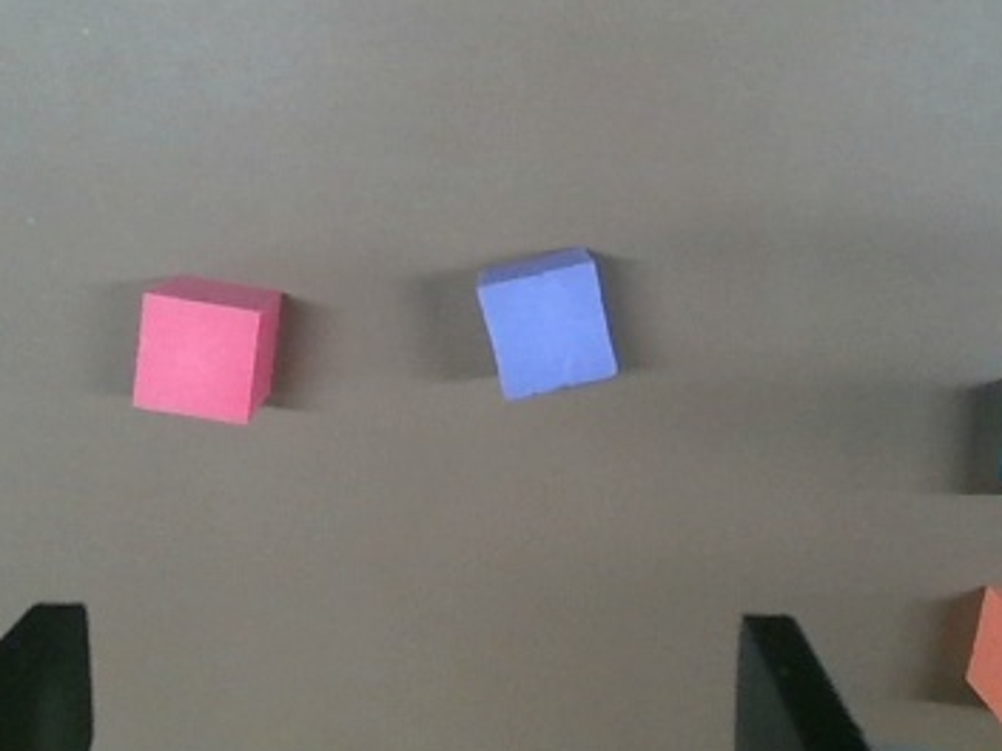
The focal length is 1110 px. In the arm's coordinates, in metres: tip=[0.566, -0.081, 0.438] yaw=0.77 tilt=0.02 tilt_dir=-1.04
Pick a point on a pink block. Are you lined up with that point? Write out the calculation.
Pink block: pixel (206, 331)
Where the gripper would land: (470, 284)
Gap right in the image ≈ -0.130 m
Gap up in the image ≈ -0.013 m
Image right, in the arm's axes = (cos(yaw), sin(yaw)) = (cos(0.77), sin(0.77)) = (0.718, 0.696)
Image up, in the arm's axes = (-sin(yaw), cos(yaw)) = (-0.696, 0.718)
Move = gap right * image right + gap up * image up = -0.130 * (0.718, 0.696) + (-0.013) * (-0.696, 0.718) = (-0.084, -0.100) m
Target = tip + move = (0.566, -0.081) + (-0.084, -0.100) = (0.482, -0.181) m
Distance to move = sqrt((-0.084)^2 + (-0.100)^2) = 0.131 m
Lined up (within 0.02 m)? 0.131 >= 0.02, so no
